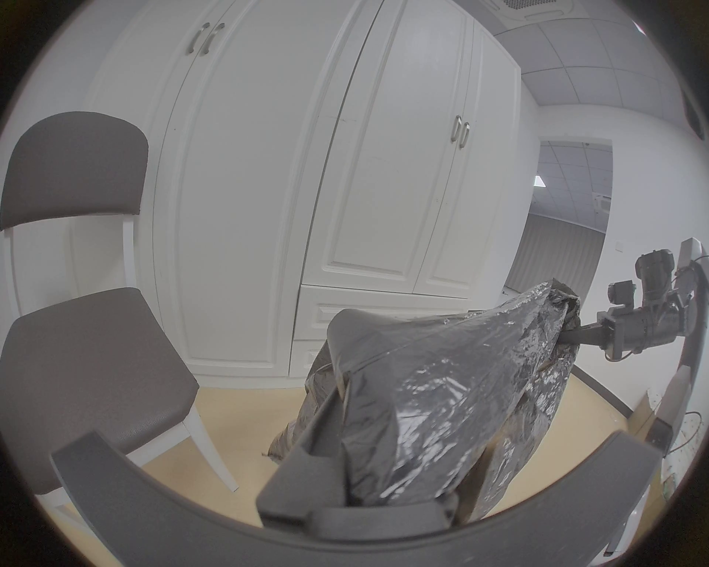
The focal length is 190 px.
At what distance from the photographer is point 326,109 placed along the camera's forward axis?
0.356 meters

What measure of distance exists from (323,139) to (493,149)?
691 millimetres

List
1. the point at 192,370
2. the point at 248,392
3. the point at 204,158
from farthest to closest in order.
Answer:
the point at 248,392 → the point at 192,370 → the point at 204,158

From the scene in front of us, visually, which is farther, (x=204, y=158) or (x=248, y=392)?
(x=248, y=392)

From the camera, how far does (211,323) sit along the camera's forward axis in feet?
1.503

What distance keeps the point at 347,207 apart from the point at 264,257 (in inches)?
9.75

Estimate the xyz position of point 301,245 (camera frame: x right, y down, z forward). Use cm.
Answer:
(-13.3, -9.9, 47.5)

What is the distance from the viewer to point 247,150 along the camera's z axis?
1.110 feet

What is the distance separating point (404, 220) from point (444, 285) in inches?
13.55

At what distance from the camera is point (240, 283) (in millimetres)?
452

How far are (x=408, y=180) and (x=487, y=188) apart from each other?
40.4 cm

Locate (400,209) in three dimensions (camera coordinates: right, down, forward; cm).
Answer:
(13.8, -22.0, 53.6)

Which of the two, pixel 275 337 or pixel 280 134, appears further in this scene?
pixel 275 337

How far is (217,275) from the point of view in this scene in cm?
42.2

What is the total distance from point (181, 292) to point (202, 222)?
0.198m

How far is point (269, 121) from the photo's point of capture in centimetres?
32.7

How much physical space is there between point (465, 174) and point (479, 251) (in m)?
0.343

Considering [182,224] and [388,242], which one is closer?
[182,224]

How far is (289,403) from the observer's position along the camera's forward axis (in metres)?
0.604

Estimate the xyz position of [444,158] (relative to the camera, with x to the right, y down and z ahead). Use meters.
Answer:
(0.294, -0.406, 0.515)

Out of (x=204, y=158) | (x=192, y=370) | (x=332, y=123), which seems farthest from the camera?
(x=192, y=370)

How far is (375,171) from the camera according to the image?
0.463 metres

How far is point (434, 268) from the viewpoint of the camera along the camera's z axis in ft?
2.230
